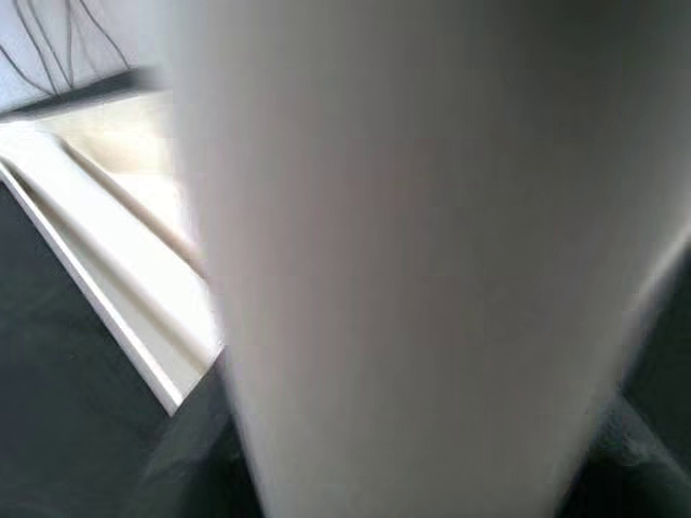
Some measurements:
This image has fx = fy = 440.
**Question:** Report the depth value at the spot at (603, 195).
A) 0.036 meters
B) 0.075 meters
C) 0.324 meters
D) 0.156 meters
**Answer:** B)

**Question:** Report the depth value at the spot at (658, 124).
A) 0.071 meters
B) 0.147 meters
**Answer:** A)

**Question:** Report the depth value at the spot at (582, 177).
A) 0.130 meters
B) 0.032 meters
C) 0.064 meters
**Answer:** C)

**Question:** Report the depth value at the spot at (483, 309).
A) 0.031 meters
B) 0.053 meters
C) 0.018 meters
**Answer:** B)

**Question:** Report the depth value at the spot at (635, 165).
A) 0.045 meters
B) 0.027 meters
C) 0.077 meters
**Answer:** C)

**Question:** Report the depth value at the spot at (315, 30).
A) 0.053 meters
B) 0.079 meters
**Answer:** A)

